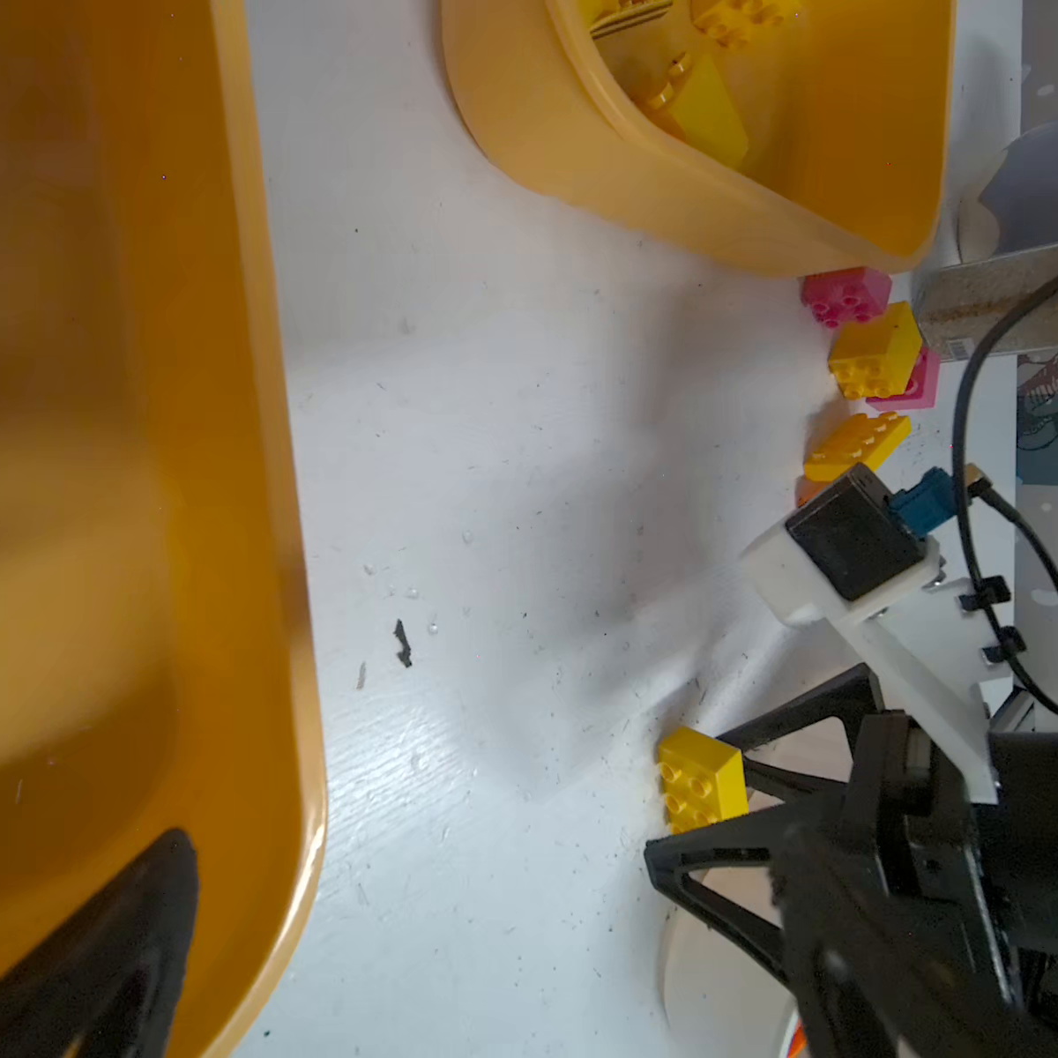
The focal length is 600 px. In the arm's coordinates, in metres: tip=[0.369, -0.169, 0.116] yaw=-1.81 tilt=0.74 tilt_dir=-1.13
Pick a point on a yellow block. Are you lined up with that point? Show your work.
Yellow block: pixel (702, 769)
Going straight down, the gripper lands at: (280, 691)
Gap right in the image ≈ 0.179 m
Gap up in the image ≈ -0.060 m
Image right, in the arm's axes = (cos(yaw), sin(yaw)) = (cos(-1.81), sin(-1.81)) = (-0.237, -0.972)
Image up, in the arm's axes = (-sin(yaw), cos(yaw)) = (0.972, -0.237)
Move = gap right × image right + gap up × image up = 0.179 × (-0.237, -0.972) + (-0.060) × (0.972, -0.237) = (-0.101, -0.160) m
Goal = tip + move = (0.369, -0.169) + (-0.101, -0.160) = (0.268, -0.329) m
Distance to move = √((-0.101)² + (-0.160)²) = 0.189 m
Lined up (within 0.02 m)? 0.189 ≥ 0.02, so no
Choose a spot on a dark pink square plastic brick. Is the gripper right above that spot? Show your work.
Dark pink square plastic brick: pixel (843, 295)
Going straight down, the gripper lands at: (280, 691)
Gap right in the image ≈ 0.289 m
Gap up in the image ≈ 0.154 m
Image right, in the arm's axes = (cos(yaw), sin(yaw)) = (cos(-1.81), sin(-1.81)) = (-0.237, -0.972)
Image up, in the arm's axes = (-sin(yaw), cos(yaw)) = (0.972, -0.237)
Move = gap right × image right + gap up × image up = 0.289 × (-0.237, -0.972) + 0.154 × (0.972, -0.237) = (0.081, -0.317) m
Goal = tip + move = (0.369, -0.169) + (0.081, -0.317) = (0.450, -0.486) m
Distance to move = √(0.081² + (-0.317)²) = 0.327 m
Lined up (within 0.02 m)? 0.327 ≥ 0.02, so no
